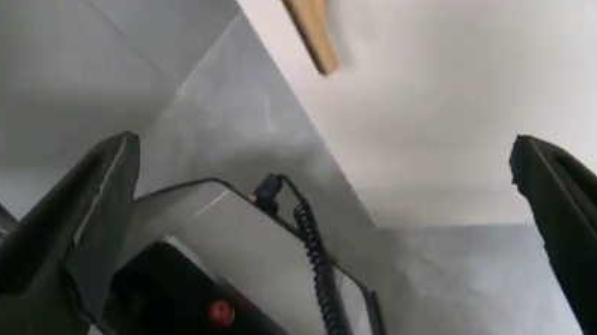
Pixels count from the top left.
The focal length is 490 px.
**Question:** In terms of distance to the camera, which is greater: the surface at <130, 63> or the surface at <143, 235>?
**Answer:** surface at <130, 63>

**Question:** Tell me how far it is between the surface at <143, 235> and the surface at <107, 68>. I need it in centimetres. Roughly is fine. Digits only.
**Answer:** 38

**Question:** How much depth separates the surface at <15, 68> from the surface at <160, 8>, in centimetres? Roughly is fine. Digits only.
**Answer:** 14

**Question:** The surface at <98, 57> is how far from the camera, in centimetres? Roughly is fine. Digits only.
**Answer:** 83

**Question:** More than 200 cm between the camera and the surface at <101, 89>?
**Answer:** no

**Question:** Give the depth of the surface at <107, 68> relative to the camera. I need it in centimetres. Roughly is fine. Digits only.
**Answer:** 86

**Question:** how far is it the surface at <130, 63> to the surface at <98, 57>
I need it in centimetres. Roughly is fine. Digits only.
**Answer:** 7

